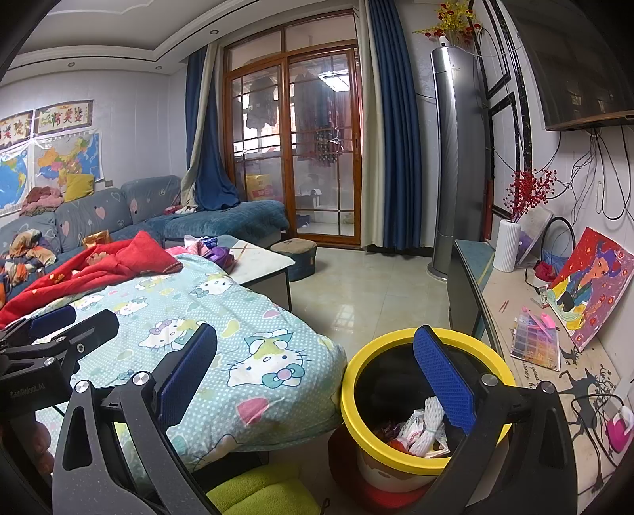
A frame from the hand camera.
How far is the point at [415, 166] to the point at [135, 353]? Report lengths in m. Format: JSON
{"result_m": 2.08}

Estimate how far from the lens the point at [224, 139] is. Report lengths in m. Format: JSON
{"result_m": 2.59}

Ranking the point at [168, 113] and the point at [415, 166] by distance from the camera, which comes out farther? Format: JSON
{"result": "point at [168, 113]"}

